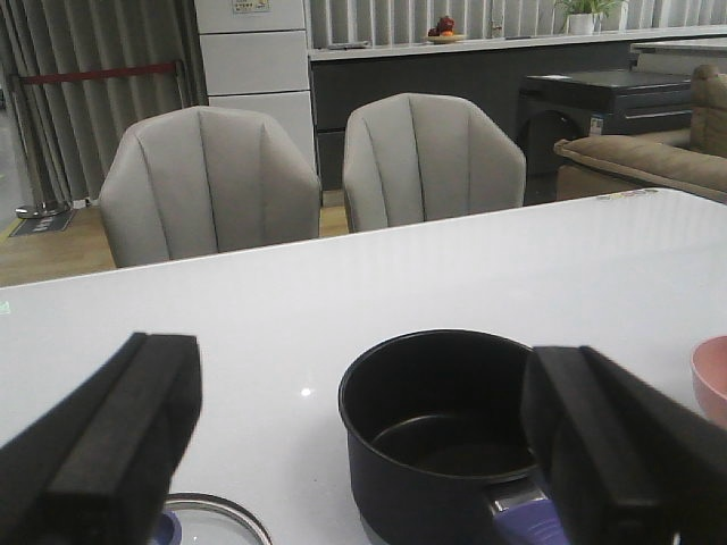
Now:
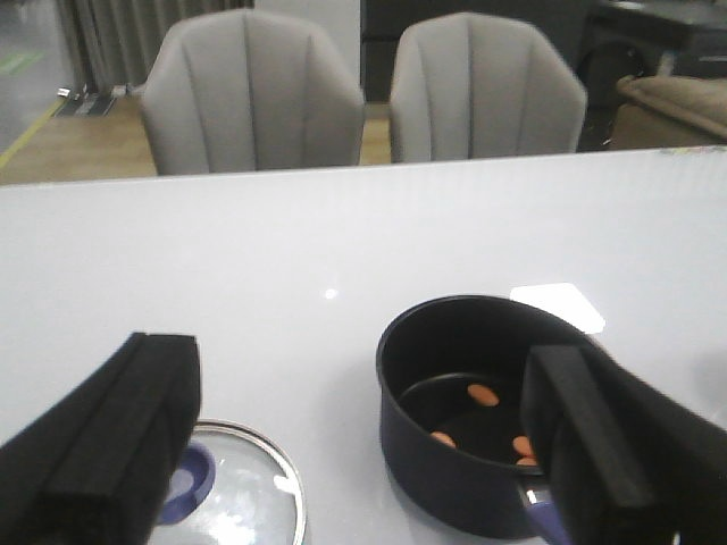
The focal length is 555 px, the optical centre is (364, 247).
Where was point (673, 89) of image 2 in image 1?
[604, 146]
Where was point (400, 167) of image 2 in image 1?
[358, 234]
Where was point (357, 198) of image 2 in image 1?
[317, 266]
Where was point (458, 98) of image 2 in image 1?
[407, 171]
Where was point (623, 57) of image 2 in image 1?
[556, 124]
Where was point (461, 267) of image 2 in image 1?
[423, 318]
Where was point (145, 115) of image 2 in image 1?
[104, 214]
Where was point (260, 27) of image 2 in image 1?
[214, 121]
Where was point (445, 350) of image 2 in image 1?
[412, 392]
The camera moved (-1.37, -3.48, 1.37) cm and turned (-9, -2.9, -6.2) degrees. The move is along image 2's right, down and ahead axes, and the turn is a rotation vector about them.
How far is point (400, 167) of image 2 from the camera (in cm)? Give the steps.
Same point in image 1: (358, 234)
Lens distortion: small
With the camera's turn undone = (358, 234) rotated by (9, 2.9, 6.2) degrees = (392, 147)
Parallax in y = 147 - 167 = -20 px
Pixels from centre = 147 - 247 = -100 px
Depth = (focal length * move down - pixels from centre * move ahead) / parallax = (555 * (-3.48) - (-100) * 1.37) / (-20) = (-1931.4 - (-137)) / (-20) = -1794.4 / (-20) = 89.7 cm
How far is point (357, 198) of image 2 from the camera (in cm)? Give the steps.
Same point in image 1: (317, 266)
Lens distortion: small
With the camera's turn undone = (317, 266) rotated by (9, 2.9, 6.2) degrees = (348, 175)
Parallax in y = 175 - 198 = -23 px
Pixels from centre = 175 - 247 = -72 px
Depth = (focal length * move down - pixels from centre * move ahead) / parallax = (555 * (-3.48) - (-72) * 1.37) / (-23) = (-1931.4 - (-98.64)) / (-23) = -1832.76 / (-23) = 79.7 cm
